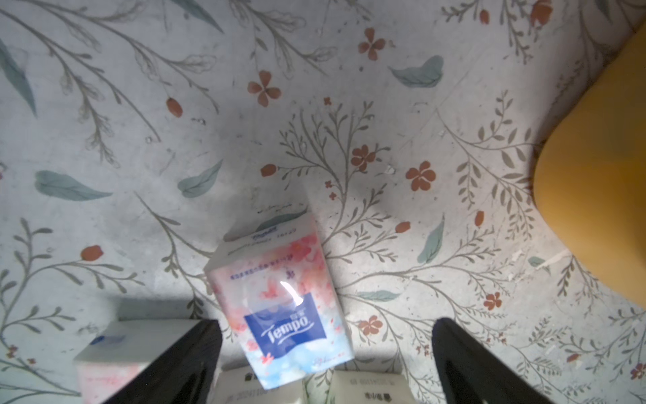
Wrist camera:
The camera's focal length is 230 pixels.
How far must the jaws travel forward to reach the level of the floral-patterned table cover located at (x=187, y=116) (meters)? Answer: The floral-patterned table cover located at (x=187, y=116) is 0.050 meters ahead.
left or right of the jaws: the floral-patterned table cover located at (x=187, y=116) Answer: Easy: left.
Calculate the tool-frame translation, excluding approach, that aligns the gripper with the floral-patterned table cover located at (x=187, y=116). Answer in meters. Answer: To center the floral-patterned table cover located at (x=187, y=116) on the tool axis, the gripper moves 0.064 meters left and 0.073 meters up.
